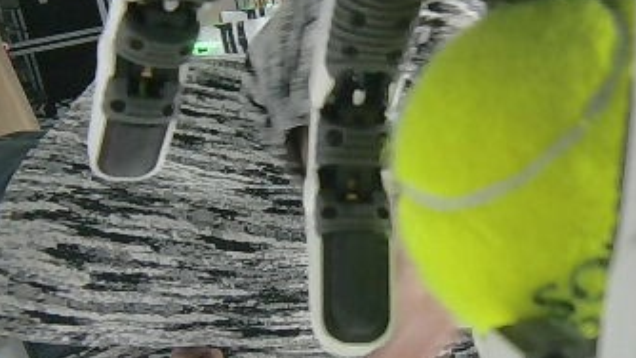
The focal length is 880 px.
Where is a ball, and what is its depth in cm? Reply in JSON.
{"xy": [520, 162], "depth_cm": 10.8}
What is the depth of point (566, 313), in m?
0.11
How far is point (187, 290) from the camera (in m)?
0.92
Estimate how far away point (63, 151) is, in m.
0.89
